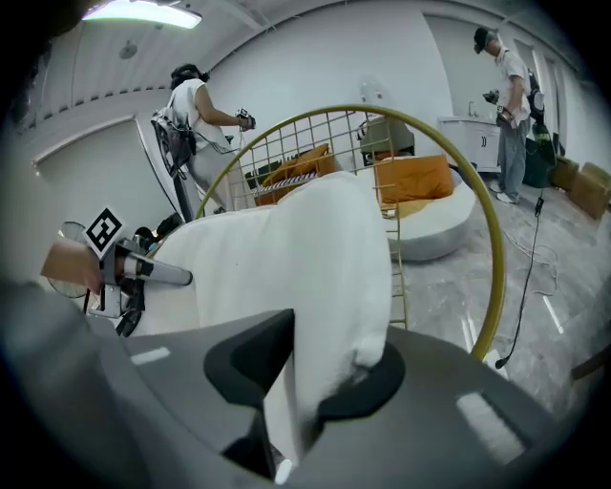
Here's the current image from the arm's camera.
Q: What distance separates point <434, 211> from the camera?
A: 625mm
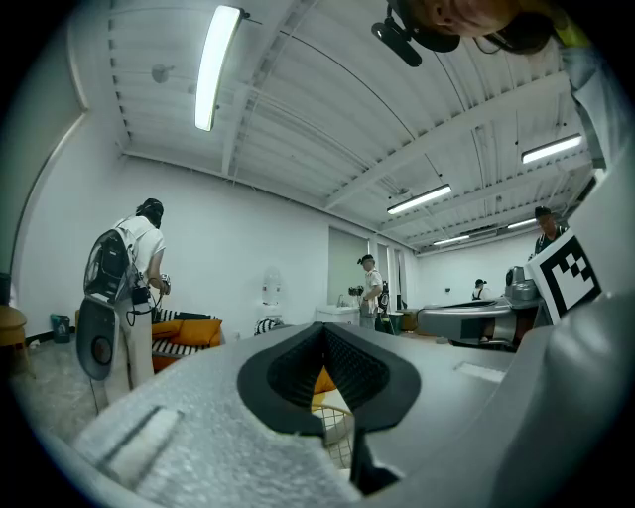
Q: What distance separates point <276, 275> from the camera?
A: 2194mm
